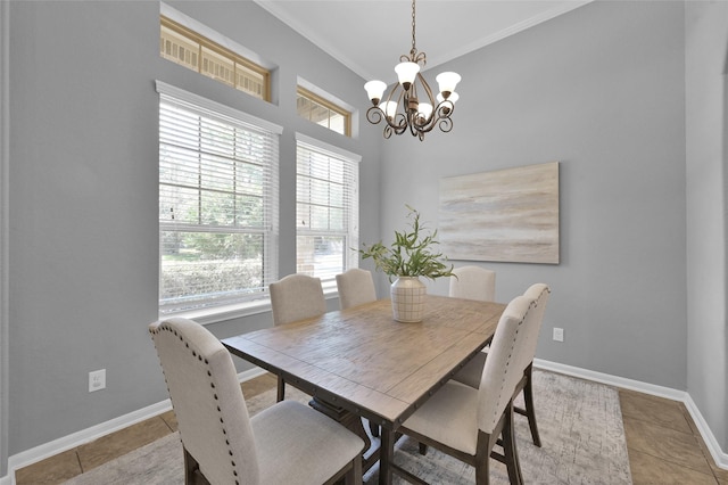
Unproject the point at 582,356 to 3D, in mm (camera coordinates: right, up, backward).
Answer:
(1962, -1024, -2785)

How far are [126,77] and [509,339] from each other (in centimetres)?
268

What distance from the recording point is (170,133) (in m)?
2.29

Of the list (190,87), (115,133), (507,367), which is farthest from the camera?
(190,87)

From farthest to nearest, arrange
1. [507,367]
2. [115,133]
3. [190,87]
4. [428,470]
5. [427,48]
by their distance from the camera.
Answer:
[427,48], [190,87], [115,133], [428,470], [507,367]

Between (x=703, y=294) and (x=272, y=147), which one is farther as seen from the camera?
(x=272, y=147)

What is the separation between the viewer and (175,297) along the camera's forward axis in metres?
2.36

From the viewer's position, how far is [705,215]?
6.64ft

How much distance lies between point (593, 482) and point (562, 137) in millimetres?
2655

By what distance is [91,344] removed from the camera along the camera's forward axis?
1914 millimetres

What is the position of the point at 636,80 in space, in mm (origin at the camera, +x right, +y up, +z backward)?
(2256, 1342, -2574)

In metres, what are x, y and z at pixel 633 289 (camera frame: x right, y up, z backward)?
(2.23, -0.39, -2.58)

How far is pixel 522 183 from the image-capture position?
120 inches

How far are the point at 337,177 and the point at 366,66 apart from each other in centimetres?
142

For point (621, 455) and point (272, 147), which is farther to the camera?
point (272, 147)

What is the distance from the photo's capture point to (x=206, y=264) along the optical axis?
2.52 metres

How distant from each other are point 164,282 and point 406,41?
328 centimetres

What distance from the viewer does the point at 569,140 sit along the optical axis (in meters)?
2.87

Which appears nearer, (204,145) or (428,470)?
(428,470)

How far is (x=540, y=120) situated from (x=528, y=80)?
0.45 metres

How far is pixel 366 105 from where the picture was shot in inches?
160

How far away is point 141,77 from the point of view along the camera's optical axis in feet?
6.91

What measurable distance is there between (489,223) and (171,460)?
315cm
